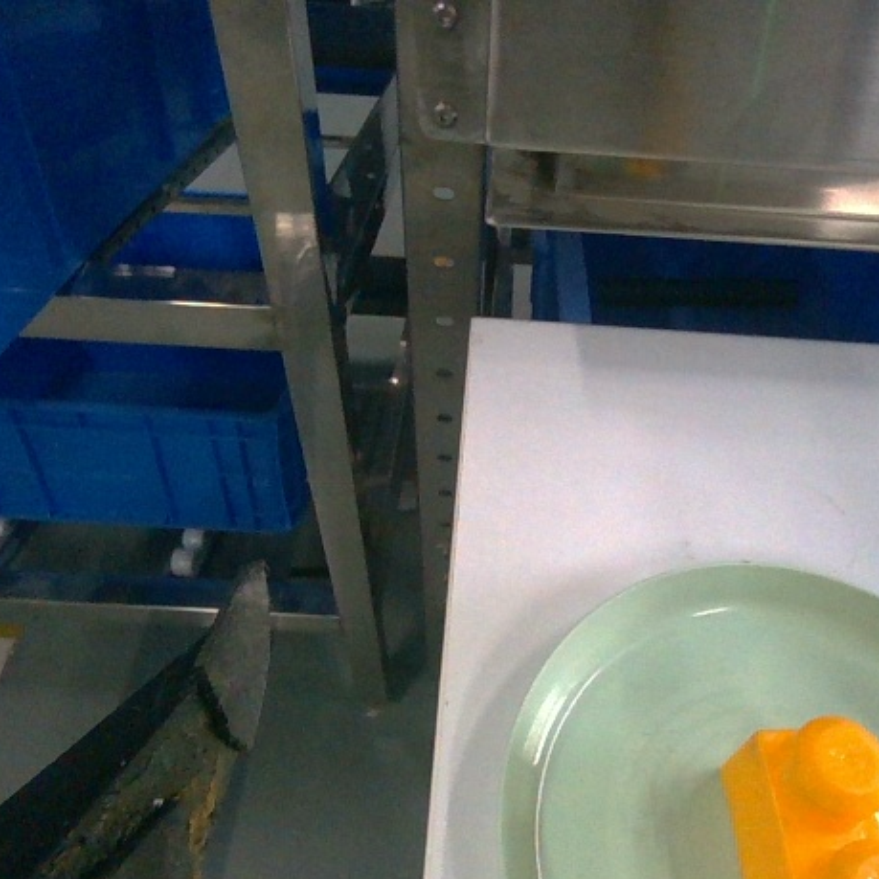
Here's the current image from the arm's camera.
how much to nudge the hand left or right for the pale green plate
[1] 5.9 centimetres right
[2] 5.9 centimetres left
[1]
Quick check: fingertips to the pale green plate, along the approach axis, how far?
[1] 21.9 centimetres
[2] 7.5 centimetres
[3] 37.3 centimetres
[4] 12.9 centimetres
[4]
